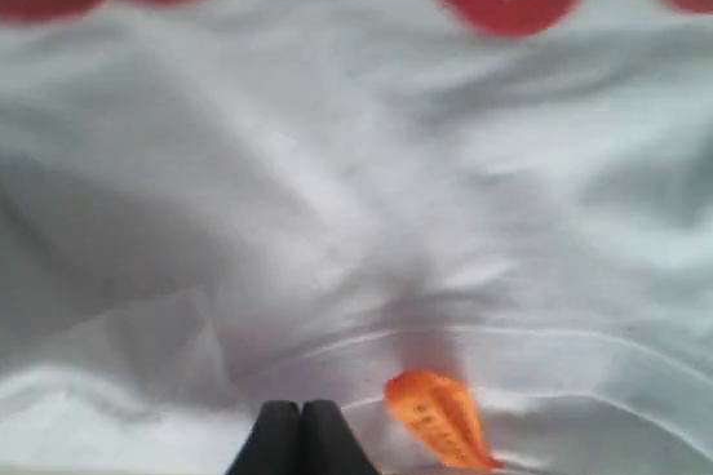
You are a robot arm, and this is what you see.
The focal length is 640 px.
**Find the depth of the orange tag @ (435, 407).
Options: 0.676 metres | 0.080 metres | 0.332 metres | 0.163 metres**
0.163 metres

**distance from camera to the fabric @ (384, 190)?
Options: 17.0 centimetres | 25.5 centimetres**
17.0 centimetres

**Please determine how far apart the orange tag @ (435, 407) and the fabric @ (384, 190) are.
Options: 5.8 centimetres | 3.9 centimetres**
5.8 centimetres

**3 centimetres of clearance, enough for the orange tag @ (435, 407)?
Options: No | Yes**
Yes

